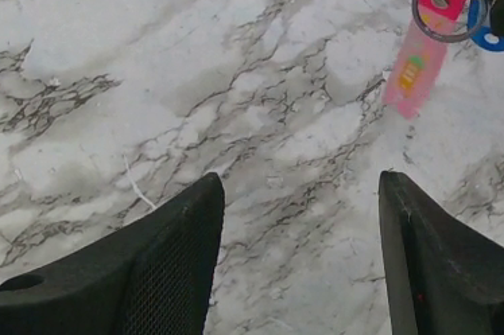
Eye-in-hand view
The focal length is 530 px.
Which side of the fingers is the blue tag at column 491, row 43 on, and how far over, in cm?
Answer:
7.6 cm to the right, approximately.
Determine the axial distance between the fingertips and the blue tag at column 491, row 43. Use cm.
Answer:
The blue tag at column 491, row 43 is 8.3 cm ahead.
